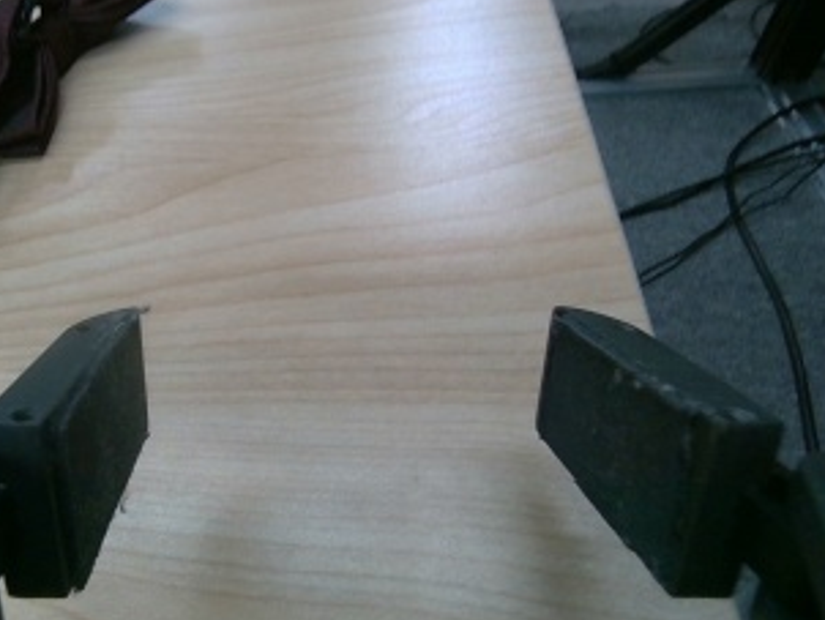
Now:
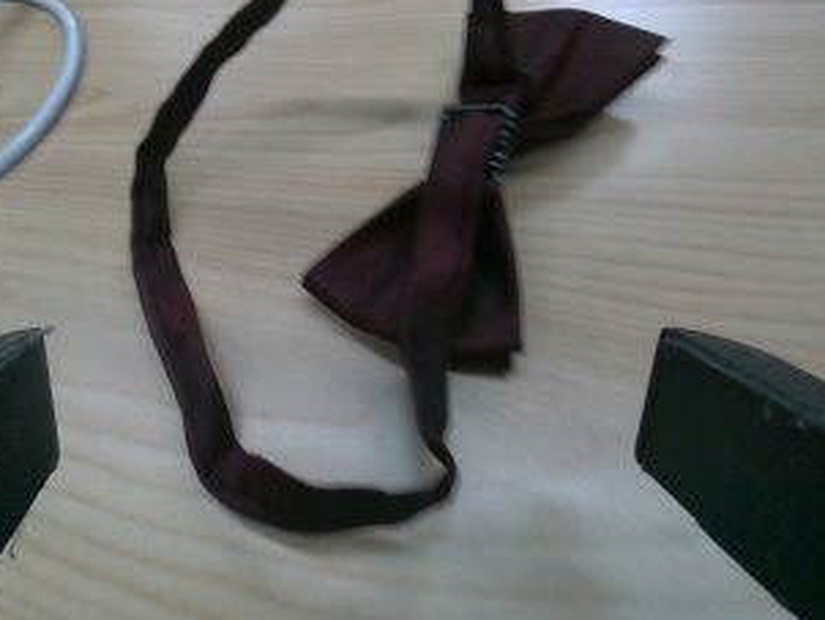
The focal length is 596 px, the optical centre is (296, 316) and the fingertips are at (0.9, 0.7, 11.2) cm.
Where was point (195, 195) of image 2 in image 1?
out of view
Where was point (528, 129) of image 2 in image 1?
[76, 15]
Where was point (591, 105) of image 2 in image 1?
out of view
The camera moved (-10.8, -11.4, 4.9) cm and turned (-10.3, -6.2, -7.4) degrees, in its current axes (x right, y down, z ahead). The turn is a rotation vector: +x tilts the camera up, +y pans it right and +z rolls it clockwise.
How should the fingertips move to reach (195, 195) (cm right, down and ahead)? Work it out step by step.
Match in image 1: out of view, so can't triangulate
Estimated depth ≈ 19.5 cm
Right of the camera = (x - centre x) * depth / focal length = (195 - 296) * 19.5 / 596 = -3.3 cm
Down from the camera = (y - centre y) * depth / focal length = (195 - 316) * 19.5 / 596 = -4.0 cm
From the fingertips = (right, down, depth) - fingertips = (-3.3, -4.0, 19.5) - (0.9, 0.7, 11.2) = (-4.2, -4.7, 8.3) cm
Would closing now pinch that exact spot? no
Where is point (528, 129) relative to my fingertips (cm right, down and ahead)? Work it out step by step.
Match in image 1: (76, 15)
Lens distortion: small
Without the rotation = (76, 15) rotated by (10.3, 6.2, 7.4) degrees = (176, -147)
Parallax in x = 176 - 528 = -352 px
Pixels from centre = 176 - 296 = -120 px
Depth = (focal length * move right - pixels from centre * move ahead) / parallax = (596 * (-10.8) - (-120) * 4.9) / (-352) = (-6436.8 - (-588)) / (-352) = -5848.8 / (-352) = 16.6 cm
Right of the camera = (x - centre x) * depth / focal length = (528 - 296) * 16.6 / 596 = 6.5 cm
Down from the camera = (y - centre y) * depth / focal length = (129 - 316) * 16.6 / 596 = -5.2 cm
From the fingertips = (right, down, depth) - fingertips = (6.5, -5.2, 16.6) - (0.9, 0.7, 11.2) = (5.6, -5.9, 5.4) cm
Would closing now pinch that exact spot? no
